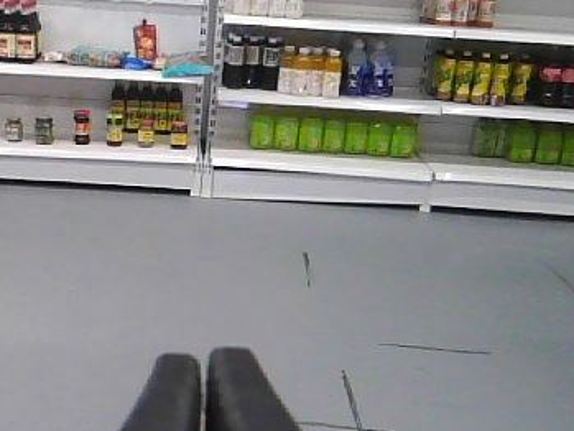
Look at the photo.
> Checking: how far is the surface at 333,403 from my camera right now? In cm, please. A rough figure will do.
About 189 cm.
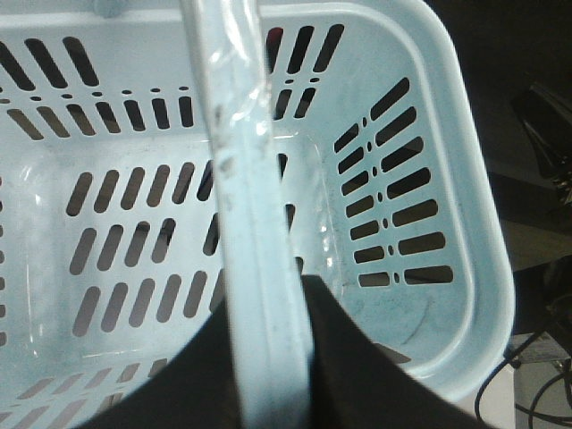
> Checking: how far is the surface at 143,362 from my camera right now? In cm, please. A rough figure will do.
About 29 cm.
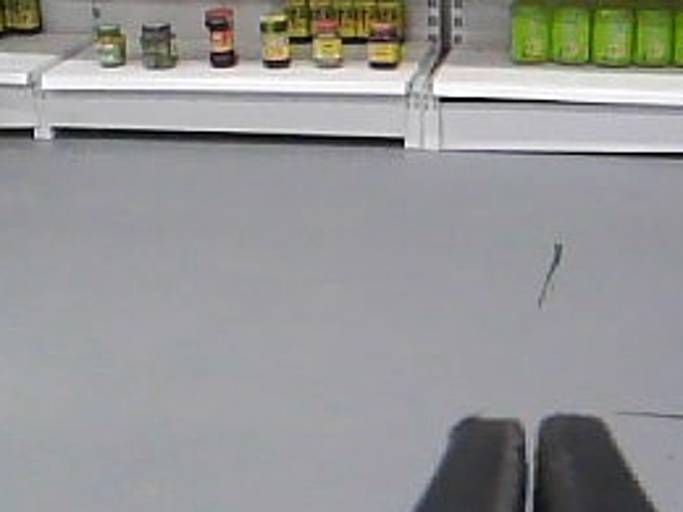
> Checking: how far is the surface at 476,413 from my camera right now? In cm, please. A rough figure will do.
About 194 cm.
